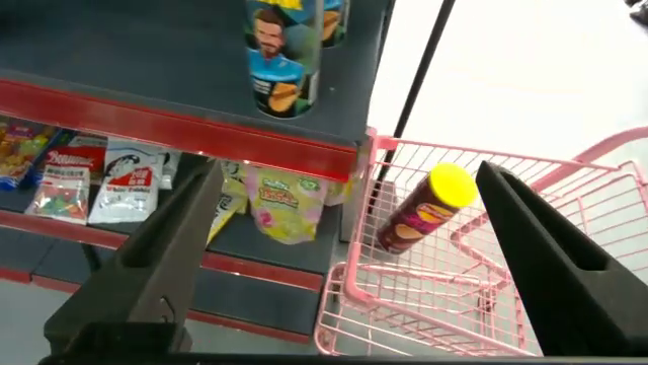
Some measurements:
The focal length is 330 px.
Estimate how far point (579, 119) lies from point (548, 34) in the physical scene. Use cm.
Approx. 75.6 cm.
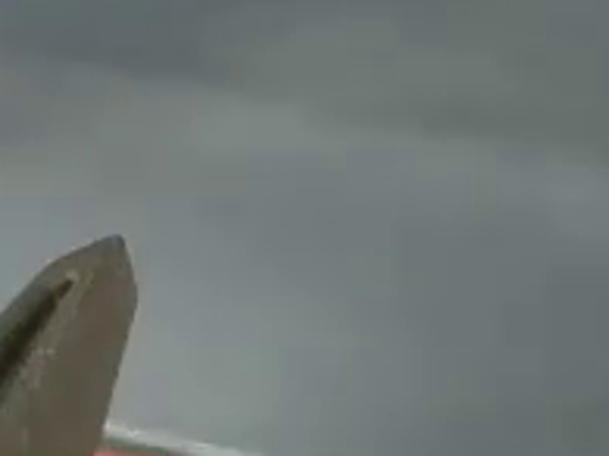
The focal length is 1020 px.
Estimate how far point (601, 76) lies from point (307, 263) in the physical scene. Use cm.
Approx. 12.6 cm.
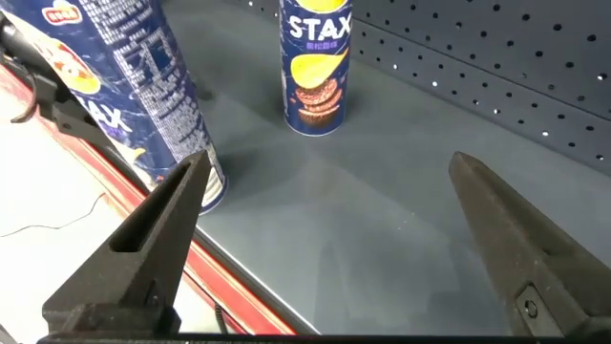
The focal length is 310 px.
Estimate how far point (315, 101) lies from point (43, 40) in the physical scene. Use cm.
Approx. 19.3 cm.
